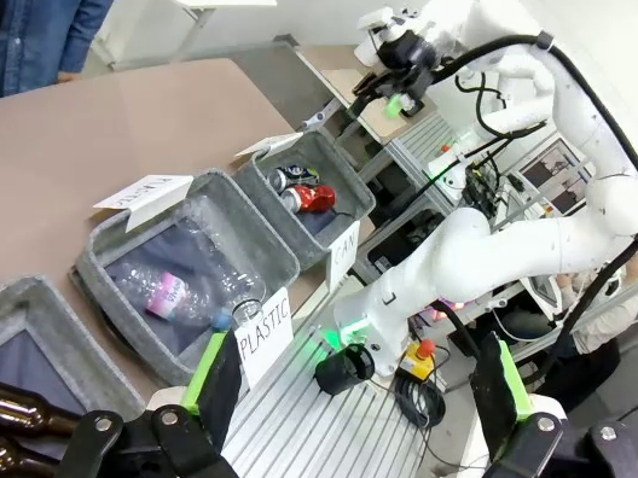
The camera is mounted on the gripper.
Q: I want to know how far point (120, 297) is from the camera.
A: Roughly 18.4 inches.
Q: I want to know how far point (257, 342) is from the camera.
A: Roughly 23.3 inches.
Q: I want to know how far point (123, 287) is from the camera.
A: Roughly 22.5 inches.
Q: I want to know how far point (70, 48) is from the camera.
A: Roughly 28.2 inches.
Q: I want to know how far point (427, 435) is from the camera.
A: Roughly 38.7 inches.
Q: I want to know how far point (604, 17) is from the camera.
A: Roughly 94.4 inches.
